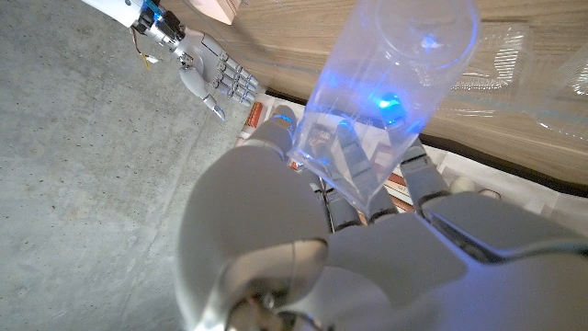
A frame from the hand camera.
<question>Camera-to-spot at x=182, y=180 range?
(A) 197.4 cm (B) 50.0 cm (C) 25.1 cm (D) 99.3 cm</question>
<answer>D</answer>
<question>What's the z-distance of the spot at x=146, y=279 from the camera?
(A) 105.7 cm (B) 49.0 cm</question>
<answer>A</answer>
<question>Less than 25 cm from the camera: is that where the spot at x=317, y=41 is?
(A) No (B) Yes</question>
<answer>A</answer>
